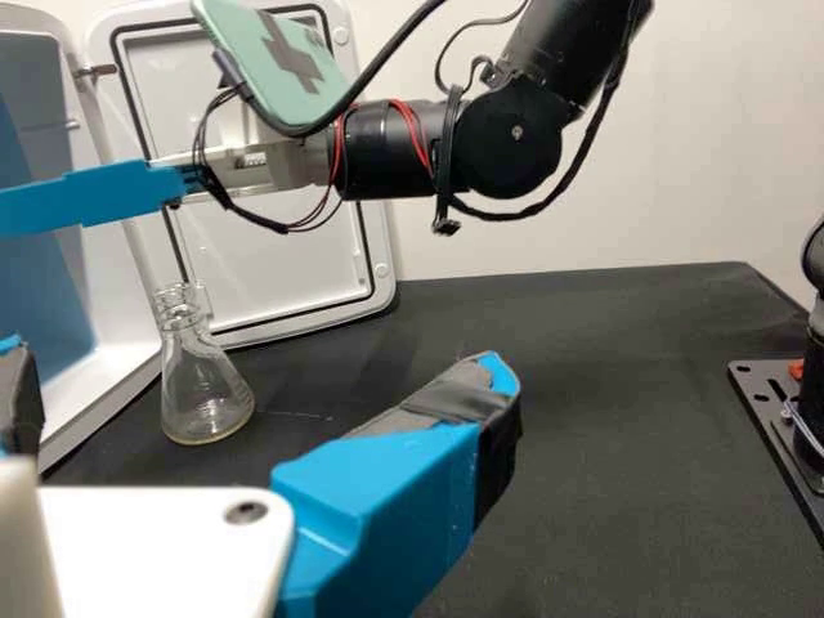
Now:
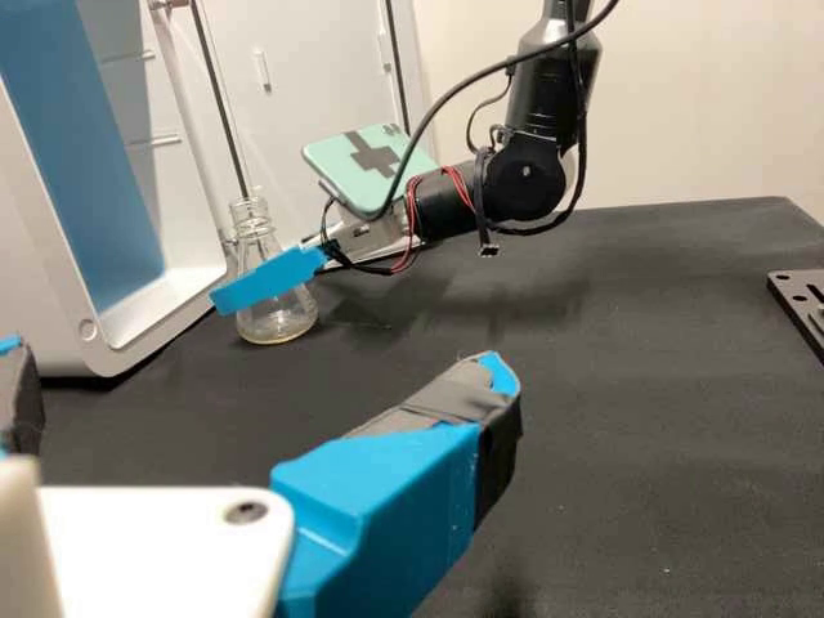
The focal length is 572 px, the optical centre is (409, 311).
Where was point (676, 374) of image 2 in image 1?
[634, 495]
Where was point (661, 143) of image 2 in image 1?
[619, 205]
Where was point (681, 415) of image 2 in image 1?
[639, 556]
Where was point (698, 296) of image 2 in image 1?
[658, 388]
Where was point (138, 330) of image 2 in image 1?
[53, 428]
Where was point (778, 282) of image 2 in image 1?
[738, 375]
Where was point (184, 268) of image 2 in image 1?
[116, 344]
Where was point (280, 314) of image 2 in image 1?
[211, 405]
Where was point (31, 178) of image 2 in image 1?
out of view
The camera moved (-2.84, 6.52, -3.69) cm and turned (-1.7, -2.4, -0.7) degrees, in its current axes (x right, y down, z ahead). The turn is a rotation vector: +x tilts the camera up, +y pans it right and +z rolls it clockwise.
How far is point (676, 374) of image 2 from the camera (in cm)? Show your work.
Match in image 1: (634, 495)
Lens distortion: small
With the camera's turn undone = (634, 495) rotated by (1.7, 2.4, 0.7) degrees = (658, 482)
Shift in y = 482 − 374 = 108 px
Pixels from centre = 482 − 311 = 171 px
Depth = (focal length × move down − pixels from centre × move ahead) ÷ shift = (572 × 6.52 − 171 × (-3.69)) ÷ 108 = (3729.44 − (-630.99)) ÷ 108 = 4360.43 ÷ 108 = 40.4 cm
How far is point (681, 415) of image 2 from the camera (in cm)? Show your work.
Match in image 1: (639, 556)
Lens distortion: small
With the camera's turn undone = (639, 556) rotated by (1.7, 2.4, 0.7) degrees = (661, 543)
Shift in y = 543 − 415 = 128 px
Pixels from centre = 543 − 311 = 232 px
Depth = (focal length × move down − pixels from centre × move ahead) ÷ shift = (572 × 6.52 − 232 × (-3.69)) ÷ 128 = (3729.44 − (-856.08)) ÷ 128 = 4585.52 ÷ 128 = 35.8 cm
